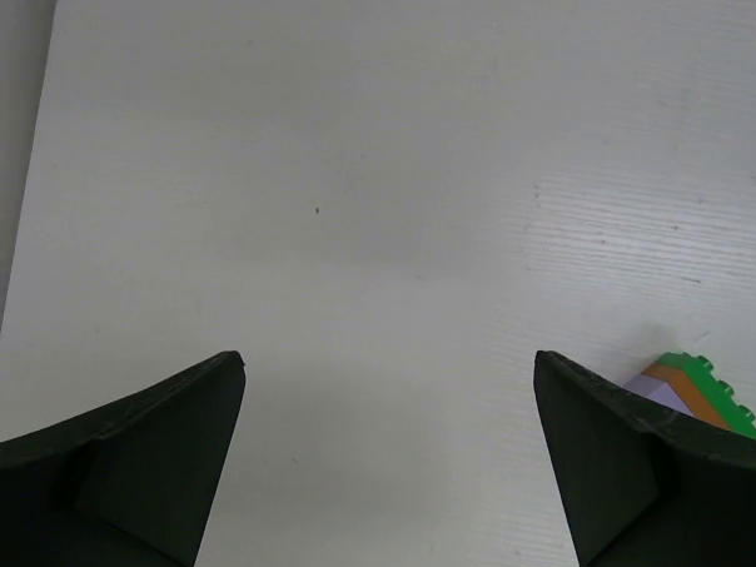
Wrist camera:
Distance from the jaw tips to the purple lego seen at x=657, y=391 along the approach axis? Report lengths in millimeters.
I'd say 37 mm.

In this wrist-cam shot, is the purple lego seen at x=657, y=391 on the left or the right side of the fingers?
Right for the purple lego seen at x=657, y=391.

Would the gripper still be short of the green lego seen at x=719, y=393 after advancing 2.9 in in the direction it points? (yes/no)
no

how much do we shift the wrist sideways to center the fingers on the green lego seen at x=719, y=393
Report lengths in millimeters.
161 mm to the right to line up with the green lego seen at x=719, y=393.

